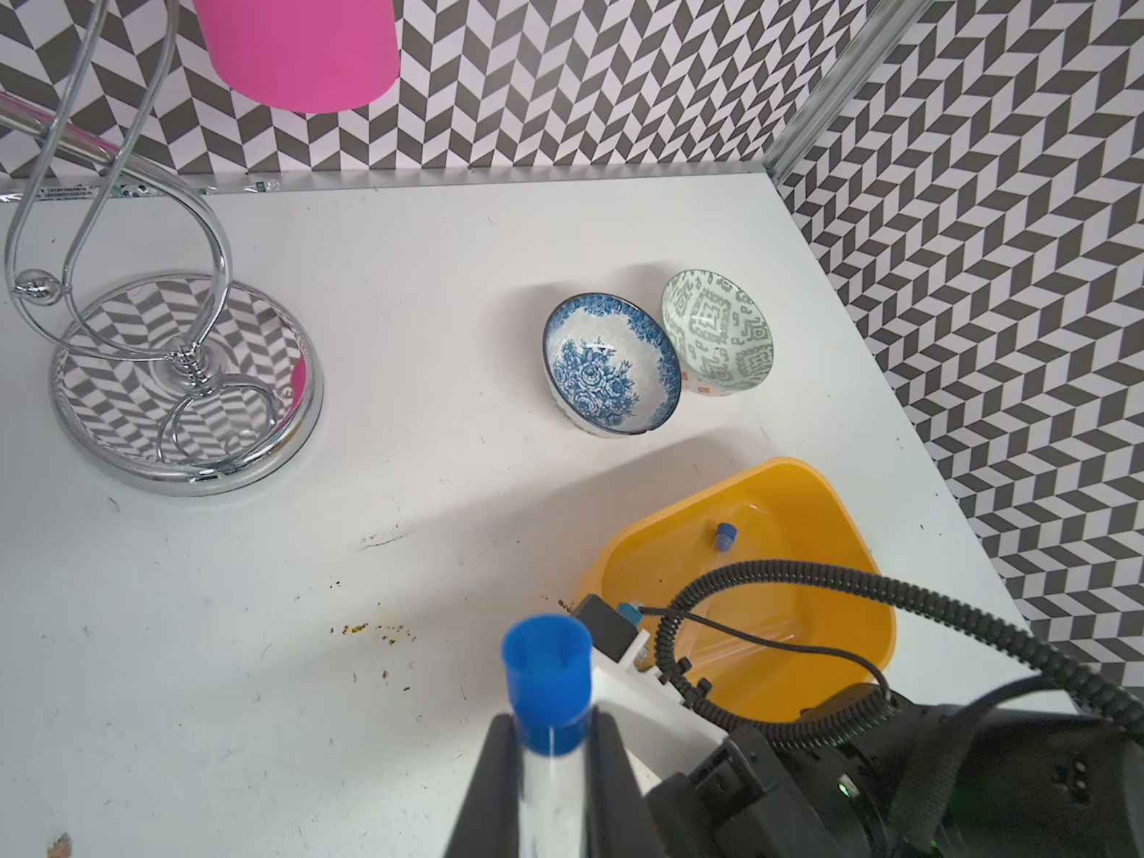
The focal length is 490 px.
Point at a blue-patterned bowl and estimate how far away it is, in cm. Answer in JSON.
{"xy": [611, 358], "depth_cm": 44.2}
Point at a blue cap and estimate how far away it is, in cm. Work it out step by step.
Location: (547, 647)
Edges: (507, 684), (590, 684)
Apparent size = 590 - 507 = 83 px
Physical size ≈ 1.4 cm
Depth = focal length × physical size / apparent size = 490 × 1.4 / 83 = 8.3 cm
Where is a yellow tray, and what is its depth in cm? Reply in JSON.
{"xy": [780, 504], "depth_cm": 43.5}
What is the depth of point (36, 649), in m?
0.264
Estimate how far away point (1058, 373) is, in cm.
50.5
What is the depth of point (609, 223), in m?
0.537
